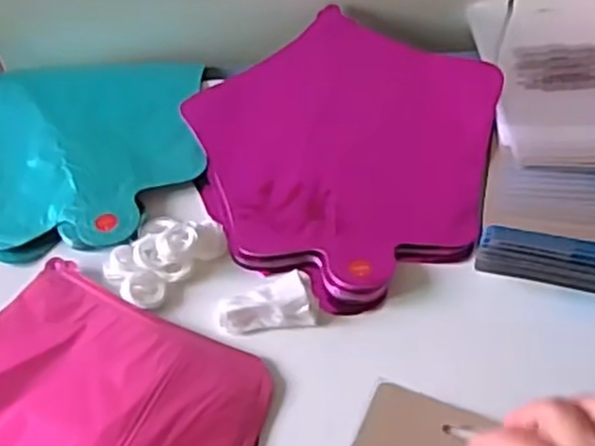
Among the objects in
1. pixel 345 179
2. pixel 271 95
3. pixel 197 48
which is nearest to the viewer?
pixel 345 179

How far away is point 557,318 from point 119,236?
0.29m

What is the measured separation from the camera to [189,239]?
0.50 m

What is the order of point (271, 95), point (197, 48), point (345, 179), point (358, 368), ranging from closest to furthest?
point (358, 368)
point (345, 179)
point (271, 95)
point (197, 48)

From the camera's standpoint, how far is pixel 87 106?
59.3cm

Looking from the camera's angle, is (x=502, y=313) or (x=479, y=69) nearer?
(x=502, y=313)

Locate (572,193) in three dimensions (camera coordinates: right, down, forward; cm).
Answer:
(18.8, -2.0, 51.9)

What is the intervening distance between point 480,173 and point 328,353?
0.17 m

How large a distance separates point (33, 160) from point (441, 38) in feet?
1.13

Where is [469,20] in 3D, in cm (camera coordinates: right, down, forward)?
(14.9, -17.5, 65.5)

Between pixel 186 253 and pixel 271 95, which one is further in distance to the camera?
pixel 271 95

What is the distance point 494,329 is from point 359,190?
133 mm

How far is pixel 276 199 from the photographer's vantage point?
1.728 feet

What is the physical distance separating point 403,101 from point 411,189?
0.08 metres

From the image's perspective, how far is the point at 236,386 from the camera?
44.8 centimetres

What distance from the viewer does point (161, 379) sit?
448 mm

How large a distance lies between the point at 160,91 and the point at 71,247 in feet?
0.51

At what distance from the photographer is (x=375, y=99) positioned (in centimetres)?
57.7

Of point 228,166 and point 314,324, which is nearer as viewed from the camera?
point 314,324

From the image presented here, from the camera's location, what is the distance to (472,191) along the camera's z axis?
1.732ft

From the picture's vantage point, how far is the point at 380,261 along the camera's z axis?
1.617 ft

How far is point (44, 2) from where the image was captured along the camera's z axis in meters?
0.64

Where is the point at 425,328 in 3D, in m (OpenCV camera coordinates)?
(0.081, 0.067, 0.476)
